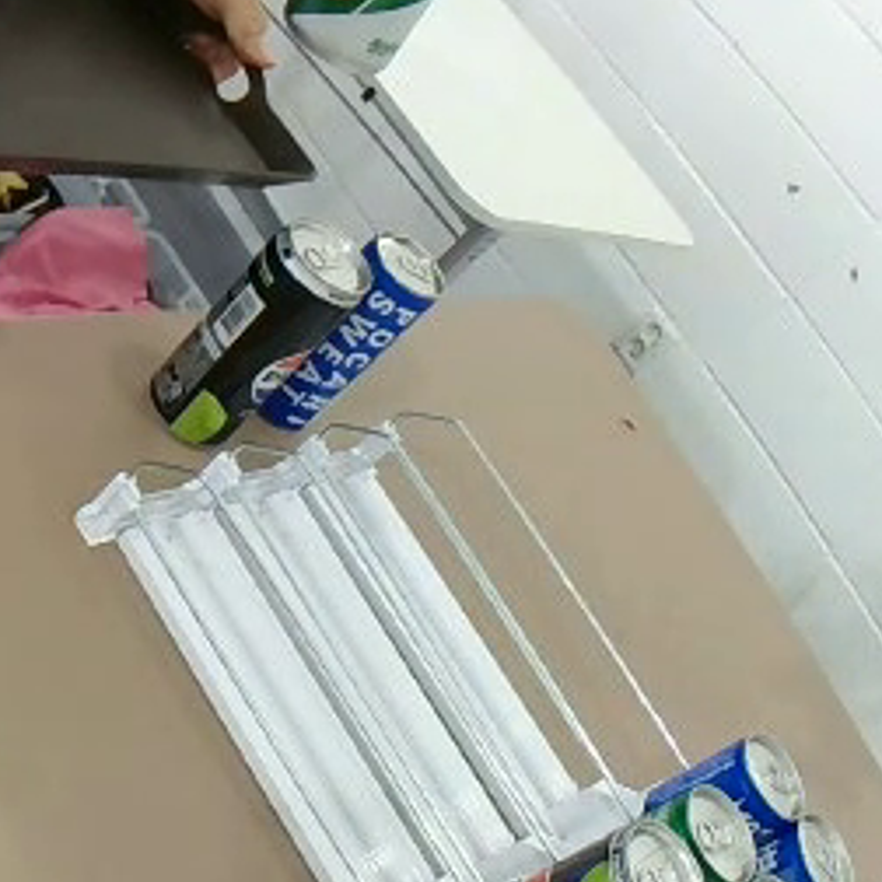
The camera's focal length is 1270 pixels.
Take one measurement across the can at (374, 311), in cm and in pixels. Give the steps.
Actual size ~ 13.4 cm
Edges: (296, 429), (419, 246)
Apparent size = sqrt((419 - 296)**2 + (429 - 246)**2) = 220 px
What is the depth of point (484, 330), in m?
1.007
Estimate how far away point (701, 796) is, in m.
0.571
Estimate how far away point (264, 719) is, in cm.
61.7
